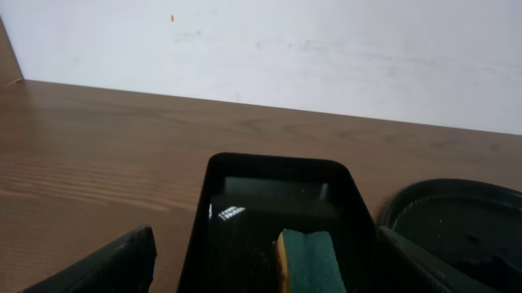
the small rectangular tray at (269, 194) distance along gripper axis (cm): 22.1
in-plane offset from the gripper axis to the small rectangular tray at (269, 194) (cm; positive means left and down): [-0.9, 14.2]
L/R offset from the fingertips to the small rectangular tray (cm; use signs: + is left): -0.9
